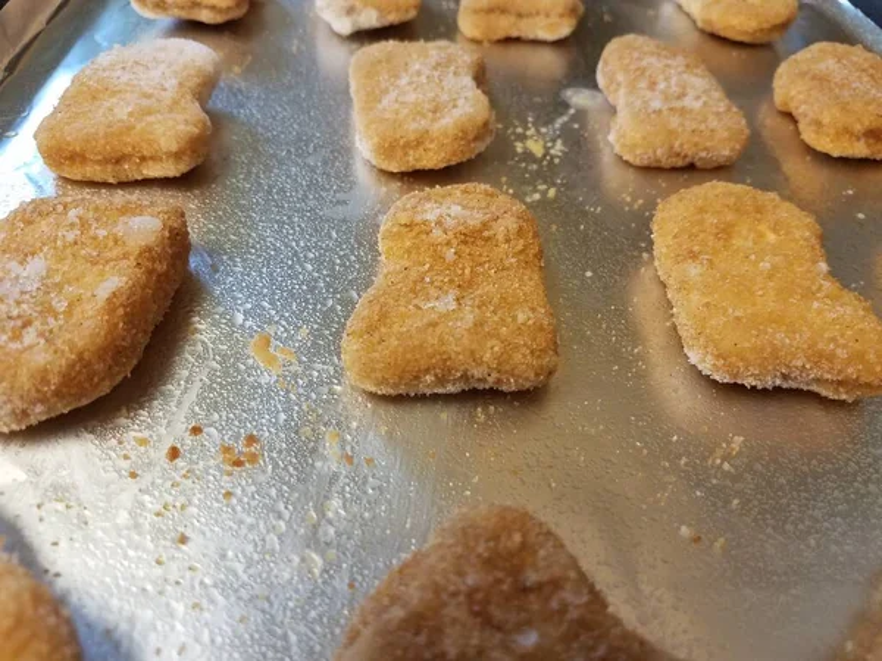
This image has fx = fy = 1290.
Would you say the chicken nugget at (454, 298) is wider than 100 millimetres?
Answer:
nope
Checking: how far is the chicken nugget at (454, 298) from my camera right now (mm)? Number only.
Answer:
253
